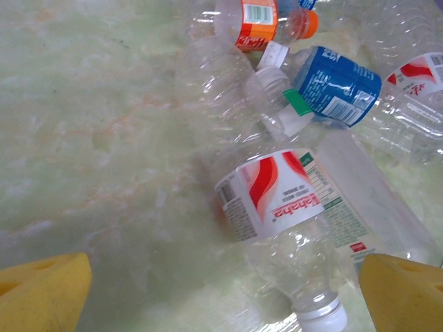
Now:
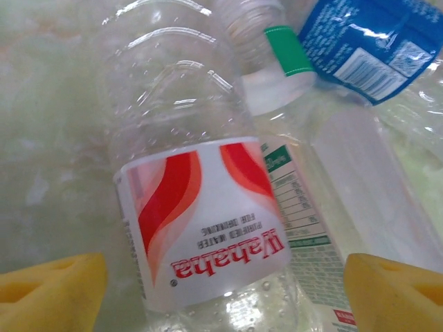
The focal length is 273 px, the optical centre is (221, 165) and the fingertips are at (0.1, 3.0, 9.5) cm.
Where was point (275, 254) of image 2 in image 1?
[317, 204]
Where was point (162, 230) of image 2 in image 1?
[263, 196]
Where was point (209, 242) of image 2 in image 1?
[287, 198]
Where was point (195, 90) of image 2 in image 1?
[263, 127]
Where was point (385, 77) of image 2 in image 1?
[351, 111]
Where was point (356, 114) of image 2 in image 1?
[341, 134]
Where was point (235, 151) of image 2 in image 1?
[289, 155]
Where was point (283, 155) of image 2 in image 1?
[308, 158]
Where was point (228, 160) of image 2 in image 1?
[287, 159]
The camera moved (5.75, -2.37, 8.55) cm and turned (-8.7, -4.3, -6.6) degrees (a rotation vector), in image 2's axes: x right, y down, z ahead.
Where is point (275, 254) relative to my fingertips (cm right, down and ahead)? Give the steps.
In image 1: (317, 204)
Lens distortion: small
Corrected for the turn = (317, 204) rotated by (8.7, 4.3, 6.6) degrees = (336, 175)
Disparity in y = 175 - 254 = -79 px
Pixels from centre = 175 - 165 = 10 px
Depth = (focal length × move down - pixels from centre × move ahead) / disparity = (273 × (-2.37) - 10 × 8.55) / (-79) = (-647.01 - 85.5) / (-79) = -732.51 / (-79) = 9.3 cm
Right of the camera = (x - centre x) × depth / focal length = (275 - 221) × 9.3 / 273 = 1.8 cm
Down from the camera = (y - centre y) × depth / focal length = (254 - 165) × 9.3 / 273 = 3.0 cm
Offset = (right, down, depth) - fingertips = (1.8, 3.0, 9.3) - (0.1, 3.0, 9.5) = (1.7, 0.0, -0.2) cm
If I closed now, would that point be between the fingertips? yes
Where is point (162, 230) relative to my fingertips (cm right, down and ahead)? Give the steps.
In image 1: (263, 196)
Lens distortion: small
Corrected for the turn = (263, 196) rotated by (8.7, 4.3, 6.6) degrees = (282, 160)
Disparity in x = 282 - 162 = 120 px
Pixels from centre = 282 - 221 = 61 px
Depth = (focal length × move right - pixels from centre × move ahead) / disparity = (273 × 5.75 - 61 × 8.55) / 120 = (1569.75 - 521.55) / 120 = 1048.2 / 120 = 8.7 cm
Right of the camera = (x - centre x) × depth / focal length = (162 - 221) × 8.7 / 273 = -1.9 cm
Down from the camera = (y - centre y) × depth / focal length = (230 - 165) × 8.7 / 273 = 2.1 cm
Offset = (right, down, depth) - fingertips = (-1.9, 2.1, 8.7) - (0.1, 3.0, 9.5) = (-2.0, -0.9, -0.8) cm
If I closed now, would that point be between the fingertips? maybe
